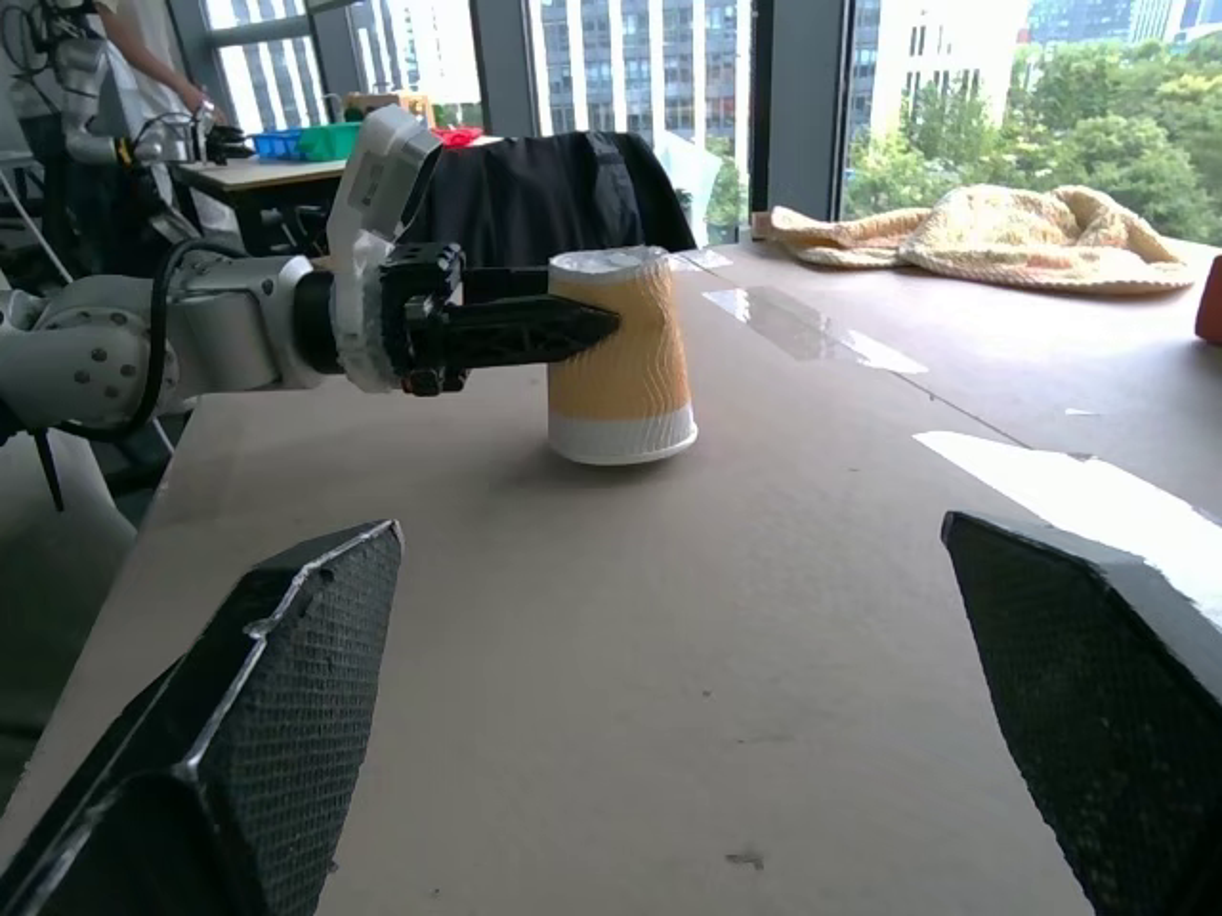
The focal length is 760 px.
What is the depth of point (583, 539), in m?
0.327
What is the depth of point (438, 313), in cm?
33.8
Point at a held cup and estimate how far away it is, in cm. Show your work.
Pixel: (615, 353)
Endpoints: (609, 249), (625, 464)
Size in pixels = sqrt((625 - 609)^2 + (464 - 249)^2) = 216 px
Real size: about 10.3 cm
Distance from the camera = focal length * real size / size in pixels = 760 * 10.3 / 216 = 36.2 cm
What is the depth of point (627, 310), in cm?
34.6
